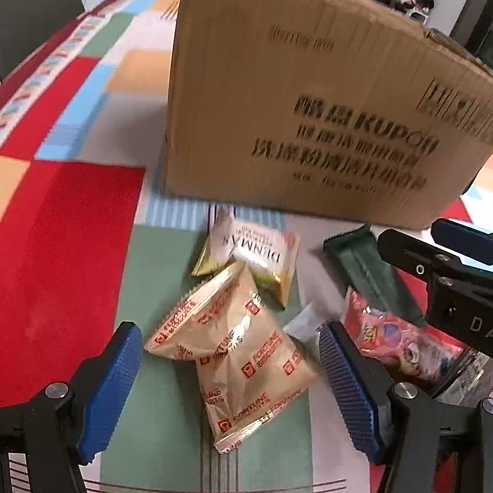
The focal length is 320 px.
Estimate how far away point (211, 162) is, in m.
0.196
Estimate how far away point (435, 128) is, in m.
0.164
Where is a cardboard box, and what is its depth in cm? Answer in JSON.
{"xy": [308, 98], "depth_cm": 15.7}
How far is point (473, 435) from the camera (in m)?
0.052
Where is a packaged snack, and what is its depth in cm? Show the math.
Pixel: (270, 250)
Opposite edges: (206, 240), (293, 270)
Apparent size = sqrt((293 - 206)**2 + (270 - 240)**2) = 92 px
Real size ~ 5.6 cm
Depth = focal length * real size / apparent size = 320 * 5.6 / 92 = 19.5 cm
